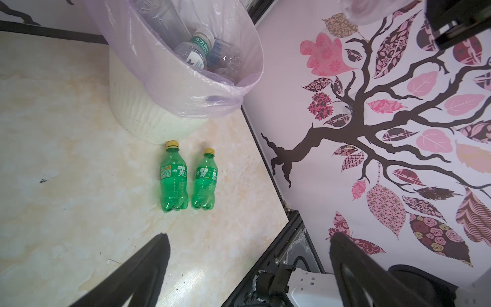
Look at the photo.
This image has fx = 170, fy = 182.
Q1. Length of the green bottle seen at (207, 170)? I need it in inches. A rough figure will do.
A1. The physical length of the green bottle seen at (207, 170) comes to roughly 6 inches.

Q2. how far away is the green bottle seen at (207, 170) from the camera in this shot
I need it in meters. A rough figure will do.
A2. The green bottle seen at (207, 170) has a depth from the camera of 0.46 meters.

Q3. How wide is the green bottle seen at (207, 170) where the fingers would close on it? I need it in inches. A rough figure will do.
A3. The real width of the green bottle seen at (207, 170) is roughly 2 inches.

